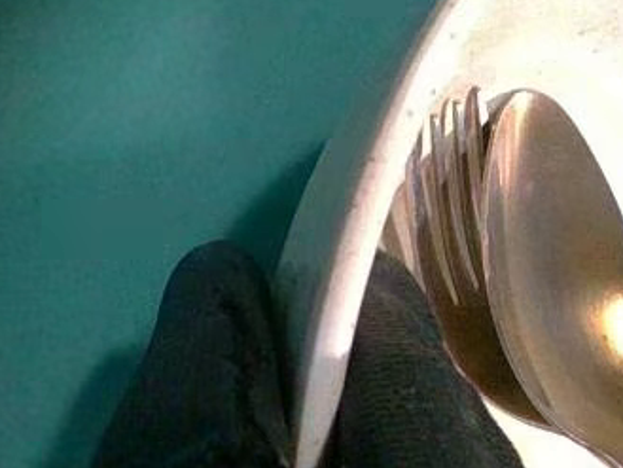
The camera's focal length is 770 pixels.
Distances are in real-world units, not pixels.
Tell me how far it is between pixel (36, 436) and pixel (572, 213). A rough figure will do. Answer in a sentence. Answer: From pixel (36, 436) to pixel (572, 213) it is 9 centimeters.
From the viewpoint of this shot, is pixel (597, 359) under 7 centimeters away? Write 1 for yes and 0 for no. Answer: 0
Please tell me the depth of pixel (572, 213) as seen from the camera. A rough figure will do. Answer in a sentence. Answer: Pixel (572, 213) has a depth from the camera of 13 centimeters.
